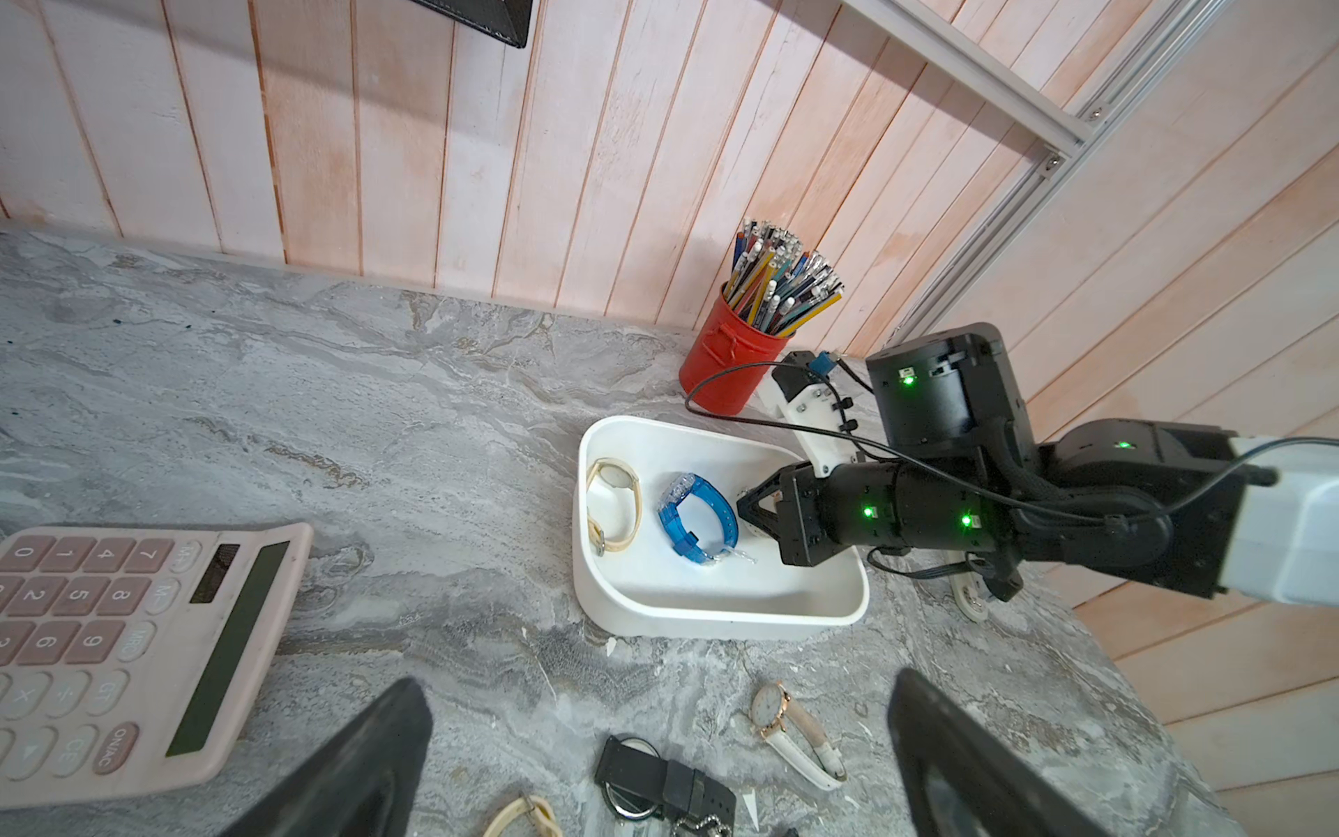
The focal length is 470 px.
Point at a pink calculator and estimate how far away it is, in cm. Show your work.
Position in the image: (141, 617)
Opposite edges: (154, 529), (158, 790)
Size in pixels = sqrt((158 - 154)^2 + (790 - 529)^2) = 261 px
True size: about 12.7 cm
Depth = focal length * true size / size in pixels = 470 * 12.7 / 261 = 22.9 cm
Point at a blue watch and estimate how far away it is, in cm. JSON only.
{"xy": [690, 483], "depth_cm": 41.4}
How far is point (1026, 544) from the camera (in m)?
0.249
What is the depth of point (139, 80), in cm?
35.2
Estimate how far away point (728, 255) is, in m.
0.630
